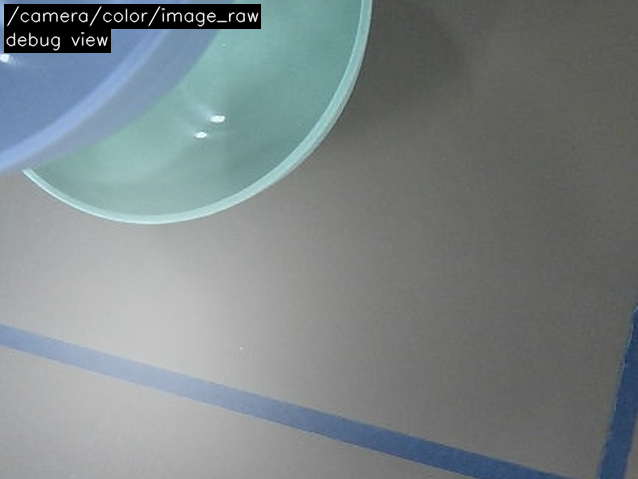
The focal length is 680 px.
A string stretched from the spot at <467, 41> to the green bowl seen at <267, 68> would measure 8.0 centimetres.
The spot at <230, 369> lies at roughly 29.0 centimetres from the camera.
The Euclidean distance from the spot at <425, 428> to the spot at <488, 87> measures 13.7 centimetres.
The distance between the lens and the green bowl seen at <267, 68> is 26.9 centimetres.
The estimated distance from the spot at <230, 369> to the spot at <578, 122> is 17.2 centimetres.
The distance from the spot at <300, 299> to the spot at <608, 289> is 11.9 centimetres.
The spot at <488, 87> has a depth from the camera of 26.7 centimetres.
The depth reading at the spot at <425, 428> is 27.3 centimetres.
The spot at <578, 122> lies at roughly 26.0 centimetres from the camera.
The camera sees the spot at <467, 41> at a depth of 26.8 centimetres.
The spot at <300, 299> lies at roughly 28.3 centimetres from the camera.
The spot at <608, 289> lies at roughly 25.8 centimetres from the camera.
